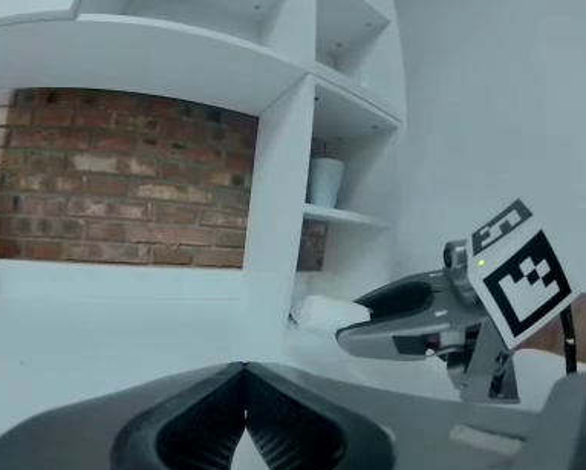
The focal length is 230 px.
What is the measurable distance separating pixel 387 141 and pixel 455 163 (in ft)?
1.184

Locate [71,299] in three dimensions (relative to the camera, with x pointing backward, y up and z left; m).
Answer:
(-0.366, -0.142, 0.501)

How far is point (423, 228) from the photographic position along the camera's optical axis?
826 mm

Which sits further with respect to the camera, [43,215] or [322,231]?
[322,231]

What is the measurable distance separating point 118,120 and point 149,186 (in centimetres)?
19.9

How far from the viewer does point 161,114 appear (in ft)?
1.724

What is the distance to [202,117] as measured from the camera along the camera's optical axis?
58.7 centimetres

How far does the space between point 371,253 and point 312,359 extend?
1.082 ft

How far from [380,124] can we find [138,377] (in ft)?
2.281

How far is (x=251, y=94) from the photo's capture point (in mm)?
481

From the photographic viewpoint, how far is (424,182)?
82.7 cm

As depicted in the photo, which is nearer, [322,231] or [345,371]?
[345,371]

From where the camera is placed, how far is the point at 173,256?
0.583 metres

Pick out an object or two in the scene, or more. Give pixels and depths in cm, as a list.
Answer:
- white roll (325, 314): 21.3 cm

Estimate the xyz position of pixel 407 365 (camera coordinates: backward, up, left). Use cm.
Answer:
(-37.8, -23.3, -22.0)

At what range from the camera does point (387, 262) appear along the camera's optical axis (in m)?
0.559

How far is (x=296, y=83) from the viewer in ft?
1.407

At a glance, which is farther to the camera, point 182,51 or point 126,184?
point 126,184
